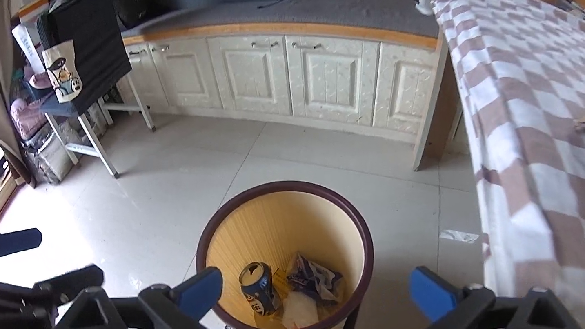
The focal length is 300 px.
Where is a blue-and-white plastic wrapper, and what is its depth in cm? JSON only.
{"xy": [309, 278], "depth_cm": 58.4}
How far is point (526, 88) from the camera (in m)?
0.231
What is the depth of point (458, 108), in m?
1.020
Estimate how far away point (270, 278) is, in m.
0.525
